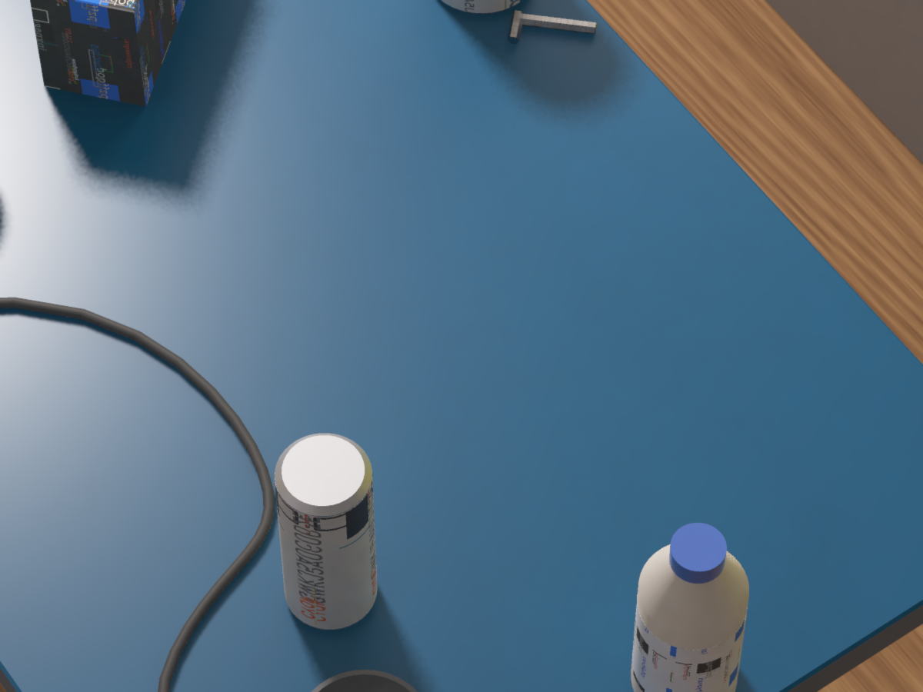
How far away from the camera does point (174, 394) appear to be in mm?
2048

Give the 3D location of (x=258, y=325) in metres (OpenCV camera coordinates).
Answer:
(-0.122, -0.012, 2.075)

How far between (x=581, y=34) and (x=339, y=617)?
46.0 cm

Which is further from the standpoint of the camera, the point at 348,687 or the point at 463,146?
the point at 463,146

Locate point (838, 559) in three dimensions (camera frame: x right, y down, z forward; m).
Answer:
(0.218, 0.123, 1.984)

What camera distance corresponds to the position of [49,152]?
2.15m

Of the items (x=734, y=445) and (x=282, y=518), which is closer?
(x=282, y=518)

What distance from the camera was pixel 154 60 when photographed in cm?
216.6

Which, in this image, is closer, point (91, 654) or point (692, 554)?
point (692, 554)

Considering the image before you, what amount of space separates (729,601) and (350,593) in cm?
22.3

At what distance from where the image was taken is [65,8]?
6.899 ft

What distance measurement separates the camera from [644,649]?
1882mm

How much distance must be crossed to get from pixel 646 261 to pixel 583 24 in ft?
0.60

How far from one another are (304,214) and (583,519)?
0.28m

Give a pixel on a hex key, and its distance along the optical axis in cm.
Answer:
[545,23], 219.8 cm

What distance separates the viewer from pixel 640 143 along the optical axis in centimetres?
215.2

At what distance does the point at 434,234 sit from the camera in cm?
211.3

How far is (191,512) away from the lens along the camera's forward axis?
2.00 m
